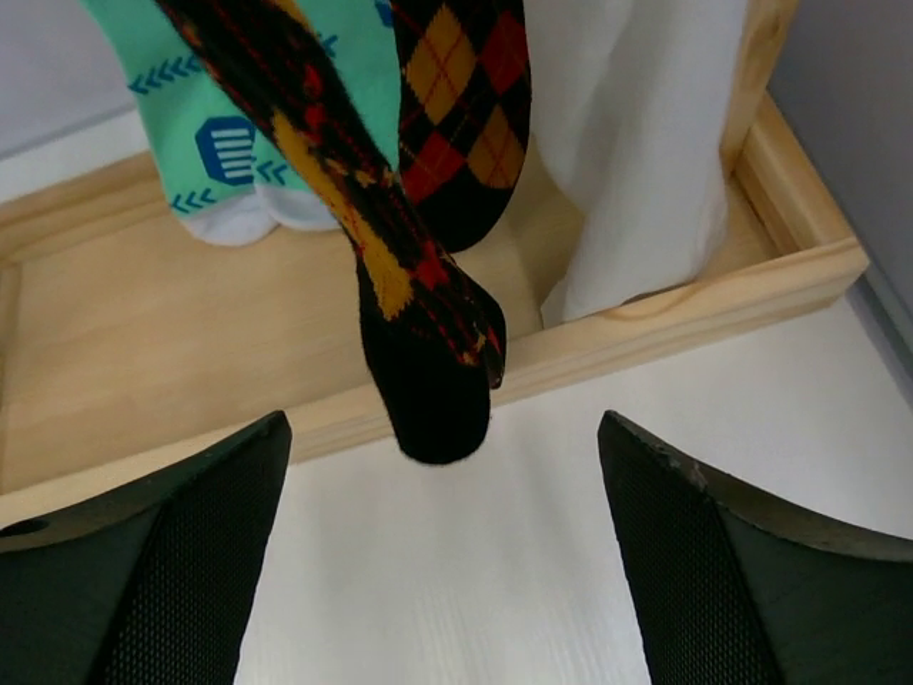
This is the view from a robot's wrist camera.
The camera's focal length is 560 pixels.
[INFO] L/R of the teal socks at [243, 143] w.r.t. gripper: left
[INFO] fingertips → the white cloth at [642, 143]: 98 millimeters
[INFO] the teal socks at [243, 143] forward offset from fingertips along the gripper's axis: 251 millimeters
